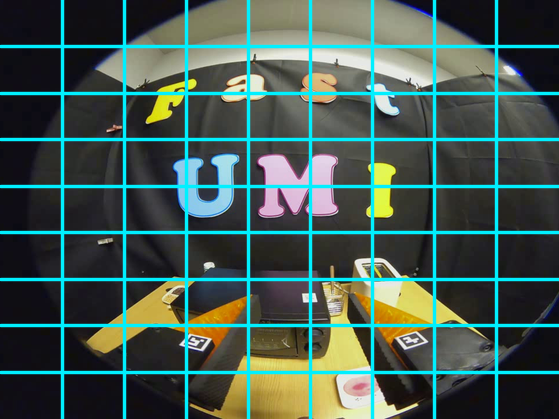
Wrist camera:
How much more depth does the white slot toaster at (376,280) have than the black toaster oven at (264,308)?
Estimated 135 mm.
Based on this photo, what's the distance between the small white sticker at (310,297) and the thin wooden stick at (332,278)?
About 314 mm apart.
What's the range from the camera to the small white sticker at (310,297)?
Its depth is about 348 mm.
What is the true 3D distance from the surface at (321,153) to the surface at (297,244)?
About 496 mm.
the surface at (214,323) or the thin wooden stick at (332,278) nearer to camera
Pretty sure it's the surface at (214,323).
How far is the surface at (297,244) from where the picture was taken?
I'd say 860 mm.
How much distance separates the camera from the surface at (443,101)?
It's 648 mm away.
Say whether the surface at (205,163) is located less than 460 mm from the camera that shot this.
No.
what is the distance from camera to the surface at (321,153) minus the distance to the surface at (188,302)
The surface at (321,153) is 511 mm farther back.
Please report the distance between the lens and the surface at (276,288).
Somewhere near 407 mm.
